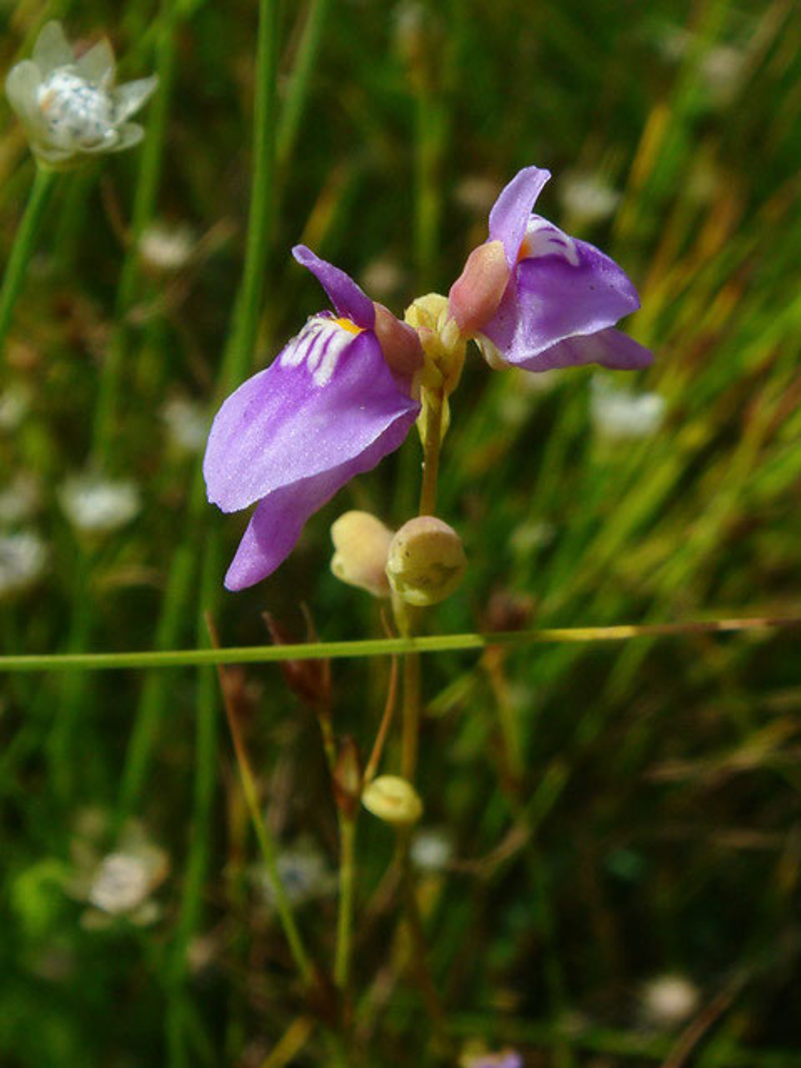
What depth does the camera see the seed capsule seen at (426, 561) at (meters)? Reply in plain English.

It's 0.068 m away.

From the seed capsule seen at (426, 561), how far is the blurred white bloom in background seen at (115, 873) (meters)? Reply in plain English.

Approximately 0.039 m.

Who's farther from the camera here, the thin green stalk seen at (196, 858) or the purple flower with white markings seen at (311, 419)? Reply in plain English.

The thin green stalk is further.

